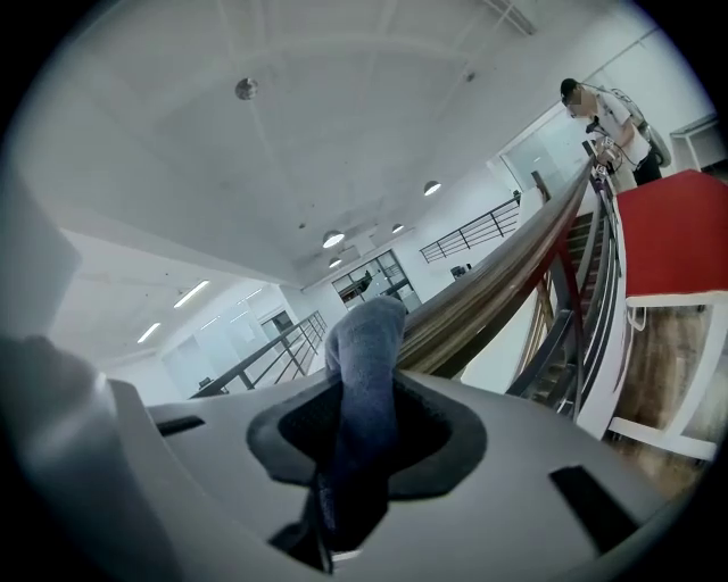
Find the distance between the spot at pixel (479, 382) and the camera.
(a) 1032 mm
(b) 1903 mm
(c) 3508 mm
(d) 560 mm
b
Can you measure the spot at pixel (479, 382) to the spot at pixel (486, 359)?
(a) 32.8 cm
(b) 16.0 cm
a
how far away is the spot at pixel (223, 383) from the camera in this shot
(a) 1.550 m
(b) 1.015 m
b
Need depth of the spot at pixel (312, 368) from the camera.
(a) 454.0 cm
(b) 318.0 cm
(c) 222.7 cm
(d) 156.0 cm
b
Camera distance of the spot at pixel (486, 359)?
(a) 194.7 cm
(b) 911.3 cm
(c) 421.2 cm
a
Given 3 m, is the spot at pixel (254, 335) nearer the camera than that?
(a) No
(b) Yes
a
